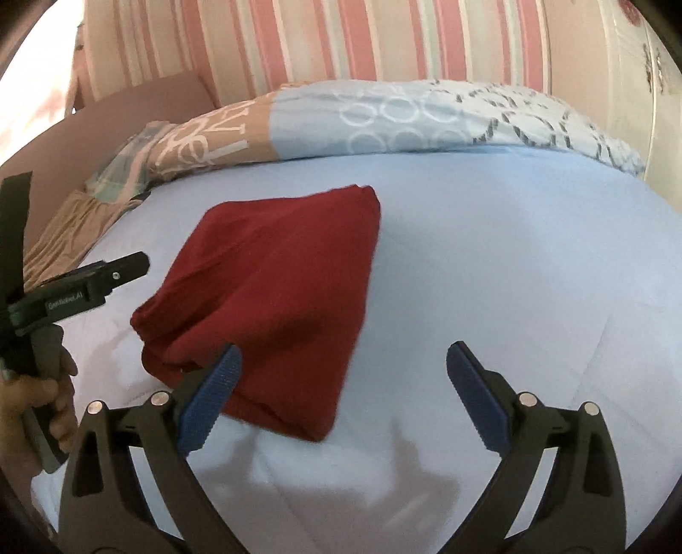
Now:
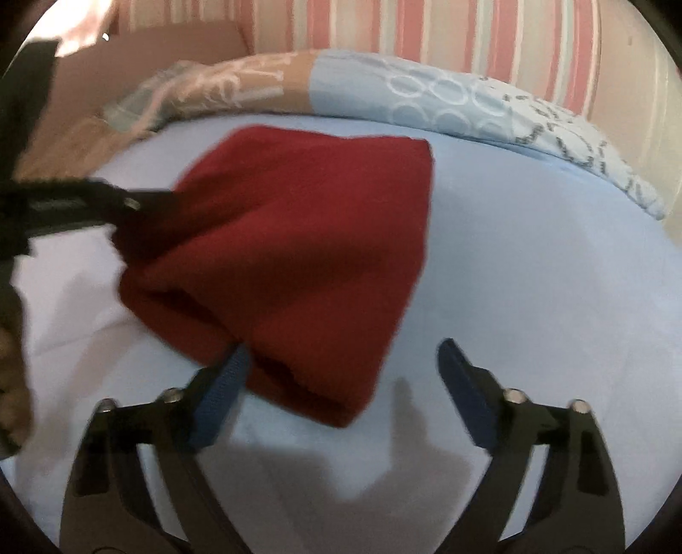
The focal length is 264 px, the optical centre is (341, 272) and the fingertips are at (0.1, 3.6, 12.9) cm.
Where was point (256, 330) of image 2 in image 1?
[246, 382]
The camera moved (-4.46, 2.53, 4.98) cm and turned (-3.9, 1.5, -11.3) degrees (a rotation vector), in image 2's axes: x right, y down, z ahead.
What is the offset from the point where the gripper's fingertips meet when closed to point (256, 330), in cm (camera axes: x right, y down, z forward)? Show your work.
In image 1: (246, 382)
Lens distortion: too large to triangulate
Depth ≈ 12.3 cm
Right of the camera ≈ -4.2 cm
Down from the camera ≈ 2.8 cm
From the fingertips = (right, down, depth) − fingertips = (-4.2, 2.8, 12.3) − (0.1, 3.6, 12.9) = (-4.3, -0.8, -0.6) cm
If I closed now, would that point be between the fingertips? maybe
